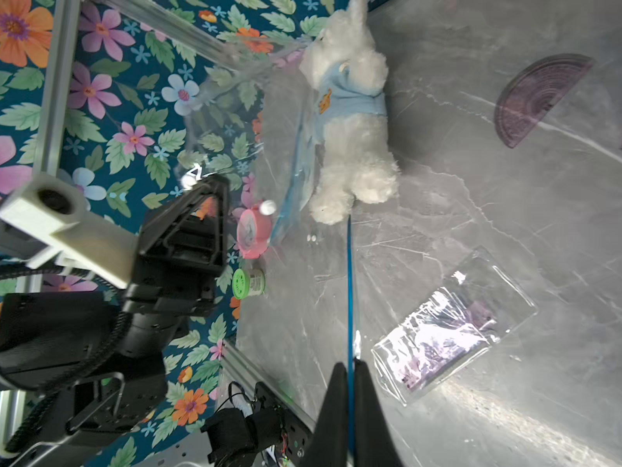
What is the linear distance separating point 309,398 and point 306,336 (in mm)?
106

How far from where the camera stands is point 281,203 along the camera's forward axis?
641 mm

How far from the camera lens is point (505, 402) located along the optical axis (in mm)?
265

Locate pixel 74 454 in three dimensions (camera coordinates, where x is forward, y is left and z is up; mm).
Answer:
(280, 217, -191)

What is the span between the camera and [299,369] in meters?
0.544

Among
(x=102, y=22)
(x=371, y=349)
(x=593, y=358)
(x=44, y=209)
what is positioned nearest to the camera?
(x=44, y=209)

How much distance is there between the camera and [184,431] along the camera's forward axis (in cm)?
80.3

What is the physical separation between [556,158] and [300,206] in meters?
0.437

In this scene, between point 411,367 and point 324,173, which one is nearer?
point 411,367

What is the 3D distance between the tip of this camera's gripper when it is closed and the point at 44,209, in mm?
215

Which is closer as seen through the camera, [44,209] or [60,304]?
[44,209]

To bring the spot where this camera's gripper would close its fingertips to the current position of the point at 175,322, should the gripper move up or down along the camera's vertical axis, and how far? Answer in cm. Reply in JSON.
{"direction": "down", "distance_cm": 2.3}

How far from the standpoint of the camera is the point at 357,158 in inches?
12.49

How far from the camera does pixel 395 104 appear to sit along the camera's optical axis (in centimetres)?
40.3

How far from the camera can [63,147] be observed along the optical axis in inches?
23.12

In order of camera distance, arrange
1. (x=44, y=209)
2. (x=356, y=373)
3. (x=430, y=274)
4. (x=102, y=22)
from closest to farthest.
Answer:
(x=356, y=373) → (x=44, y=209) → (x=430, y=274) → (x=102, y=22)

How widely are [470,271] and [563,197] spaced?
0.119 metres

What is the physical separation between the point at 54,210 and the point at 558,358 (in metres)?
0.436

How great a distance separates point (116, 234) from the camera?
231 millimetres

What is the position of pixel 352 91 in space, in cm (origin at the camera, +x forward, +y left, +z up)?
(35.6, -5.9, 18.5)

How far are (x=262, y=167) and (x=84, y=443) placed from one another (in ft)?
1.906

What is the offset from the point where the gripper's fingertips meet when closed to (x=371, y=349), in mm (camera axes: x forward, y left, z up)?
(314, -85, -123)

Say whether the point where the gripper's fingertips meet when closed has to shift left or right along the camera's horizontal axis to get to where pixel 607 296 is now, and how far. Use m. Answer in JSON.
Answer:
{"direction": "right", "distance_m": 0.259}

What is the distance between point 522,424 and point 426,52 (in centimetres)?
45.8

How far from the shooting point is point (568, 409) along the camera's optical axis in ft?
0.737

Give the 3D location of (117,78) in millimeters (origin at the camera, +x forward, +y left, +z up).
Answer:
(620, 415, 315)

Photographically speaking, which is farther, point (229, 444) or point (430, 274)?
point (229, 444)
